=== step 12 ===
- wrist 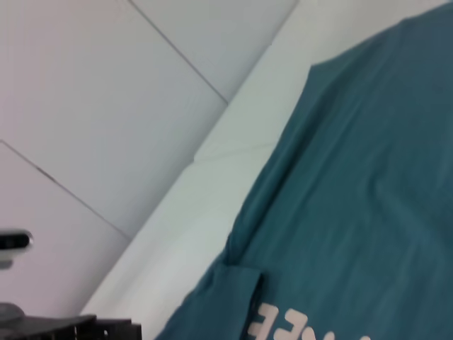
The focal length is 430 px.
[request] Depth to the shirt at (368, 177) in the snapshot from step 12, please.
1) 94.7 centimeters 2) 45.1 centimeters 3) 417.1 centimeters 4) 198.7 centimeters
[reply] 2) 45.1 centimeters
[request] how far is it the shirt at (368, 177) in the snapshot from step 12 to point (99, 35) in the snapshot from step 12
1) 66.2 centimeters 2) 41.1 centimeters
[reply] 1) 66.2 centimeters
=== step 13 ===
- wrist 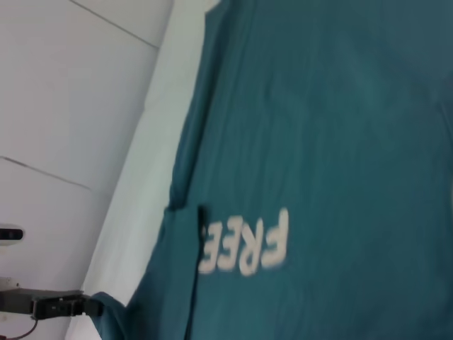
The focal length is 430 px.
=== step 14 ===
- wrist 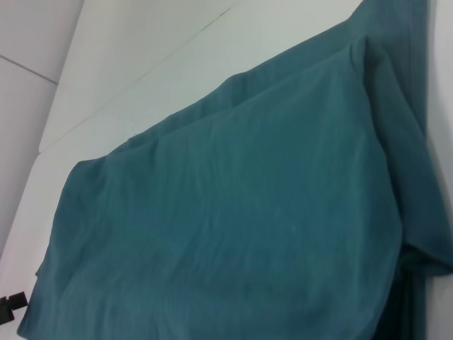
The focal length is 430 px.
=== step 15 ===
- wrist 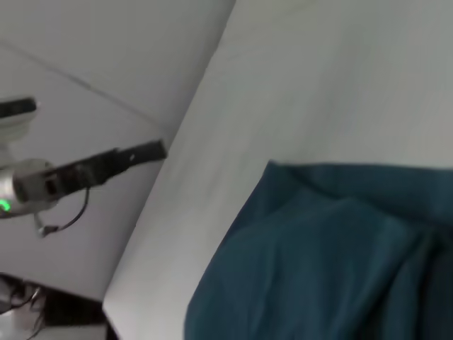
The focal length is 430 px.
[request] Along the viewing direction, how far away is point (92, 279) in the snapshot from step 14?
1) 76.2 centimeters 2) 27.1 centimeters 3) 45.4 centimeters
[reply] 3) 45.4 centimeters
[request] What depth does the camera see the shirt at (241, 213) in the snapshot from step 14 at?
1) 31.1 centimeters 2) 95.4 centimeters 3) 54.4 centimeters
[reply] 1) 31.1 centimeters
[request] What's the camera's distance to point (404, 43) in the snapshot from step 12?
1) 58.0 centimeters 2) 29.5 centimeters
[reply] 1) 58.0 centimeters
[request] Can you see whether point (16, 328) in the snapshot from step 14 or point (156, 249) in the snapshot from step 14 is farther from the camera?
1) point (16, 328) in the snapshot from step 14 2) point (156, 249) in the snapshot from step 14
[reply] 1) point (16, 328) in the snapshot from step 14
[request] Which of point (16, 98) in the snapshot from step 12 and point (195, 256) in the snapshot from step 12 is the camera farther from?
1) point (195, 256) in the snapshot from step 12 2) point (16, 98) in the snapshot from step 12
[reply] 2) point (16, 98) in the snapshot from step 12
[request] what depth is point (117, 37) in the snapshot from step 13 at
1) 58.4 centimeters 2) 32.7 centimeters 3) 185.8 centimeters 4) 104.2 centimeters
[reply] 4) 104.2 centimeters
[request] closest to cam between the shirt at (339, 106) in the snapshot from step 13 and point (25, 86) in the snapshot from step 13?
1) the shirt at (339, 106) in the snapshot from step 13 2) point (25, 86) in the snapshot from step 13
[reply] 1) the shirt at (339, 106) in the snapshot from step 13
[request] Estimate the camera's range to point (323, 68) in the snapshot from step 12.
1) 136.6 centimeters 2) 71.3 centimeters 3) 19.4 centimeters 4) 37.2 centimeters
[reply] 2) 71.3 centimeters
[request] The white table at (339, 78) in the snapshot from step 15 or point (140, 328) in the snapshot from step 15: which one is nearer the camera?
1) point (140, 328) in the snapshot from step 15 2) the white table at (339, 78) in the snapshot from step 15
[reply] 2) the white table at (339, 78) in the snapshot from step 15
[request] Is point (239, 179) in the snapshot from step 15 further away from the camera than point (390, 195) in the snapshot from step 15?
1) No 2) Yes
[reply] 2) Yes
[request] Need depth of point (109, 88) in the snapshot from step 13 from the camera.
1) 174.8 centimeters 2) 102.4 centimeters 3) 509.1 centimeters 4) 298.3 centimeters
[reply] 2) 102.4 centimeters
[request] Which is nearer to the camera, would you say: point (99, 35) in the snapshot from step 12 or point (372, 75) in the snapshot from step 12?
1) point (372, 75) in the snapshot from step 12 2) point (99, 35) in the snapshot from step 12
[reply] 1) point (372, 75) in the snapshot from step 12
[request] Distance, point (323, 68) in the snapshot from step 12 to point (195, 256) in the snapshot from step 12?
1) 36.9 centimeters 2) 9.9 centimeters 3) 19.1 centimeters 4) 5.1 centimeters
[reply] 1) 36.9 centimeters
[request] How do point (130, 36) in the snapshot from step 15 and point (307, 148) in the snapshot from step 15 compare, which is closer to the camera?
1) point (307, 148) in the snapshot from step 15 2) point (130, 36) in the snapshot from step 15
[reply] 1) point (307, 148) in the snapshot from step 15
